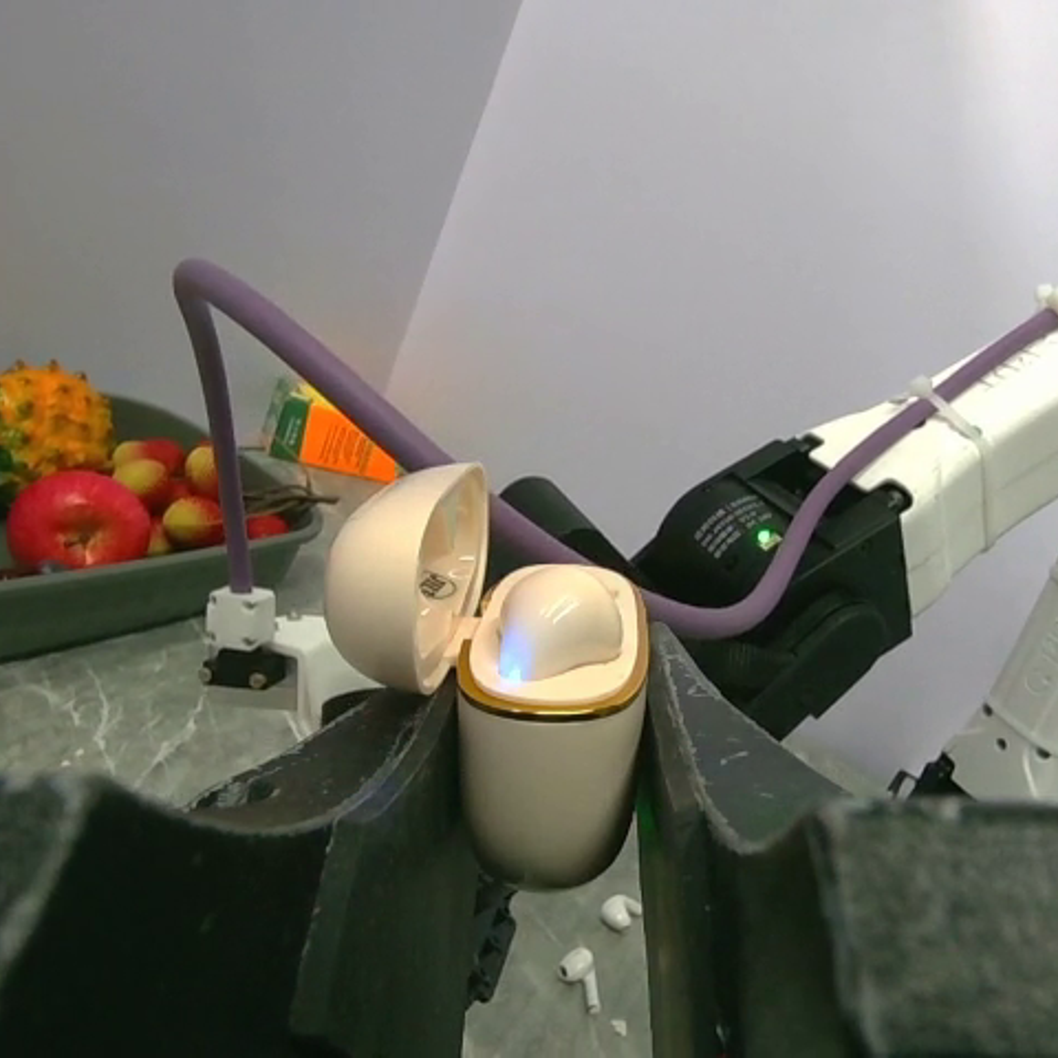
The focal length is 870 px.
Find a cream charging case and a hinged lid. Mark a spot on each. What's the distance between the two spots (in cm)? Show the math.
Cream charging case: at (549, 743), depth ≈ 9.4 cm
Hinged lid: at (408, 556), depth ≈ 9.5 cm
Difference across the image ≈ 2.6 cm
Depth difference = 9.5 - 9.4 = 0.1 cm
Distance = sqrt(difference across the image^2 + depth difference^2) = sqrt(2.6^2 + 0.1^2) = 2.6 cm
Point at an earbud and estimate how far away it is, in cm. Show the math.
Location: (558, 618)
Edge pixels: (501, 623), (620, 623)
Apparent size = 620 - 501 = 119 px
Physical size ≈ 1.4 cm
Depth = focal length * physical size / apparent size = 870 * 1.4 / 119 = 10.2 cm
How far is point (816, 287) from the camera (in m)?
0.796
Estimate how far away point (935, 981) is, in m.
0.031
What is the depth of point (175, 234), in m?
0.753
